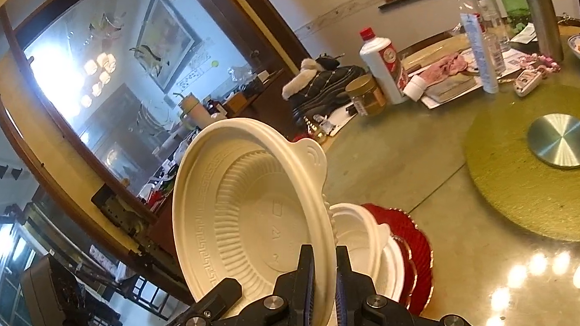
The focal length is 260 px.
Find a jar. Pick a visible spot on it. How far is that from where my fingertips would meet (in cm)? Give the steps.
Where the fingertips would meet: pixel (323, 257), depth ~ 12.9 cm
Jar: pixel (366, 94), depth ~ 53.5 cm
Forward = object depth - fingertip depth = 53.5 - 12.9 = 40.6 cm
Right of the fingertips ~ 10.0 cm
Down from the fingertips ~ -24.1 cm
Total distance = sqrt(forward**2 + right**2 + down**2) = sqrt(40.6**2 + 10.0**2 + (-24.1)**2) = 48.3 cm
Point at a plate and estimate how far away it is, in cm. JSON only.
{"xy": [418, 253], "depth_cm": 23.5}
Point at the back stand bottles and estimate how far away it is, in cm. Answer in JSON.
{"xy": [385, 63], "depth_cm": 48.4}
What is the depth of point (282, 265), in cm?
17.4
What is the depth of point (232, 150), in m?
0.161
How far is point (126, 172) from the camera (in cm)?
100.0
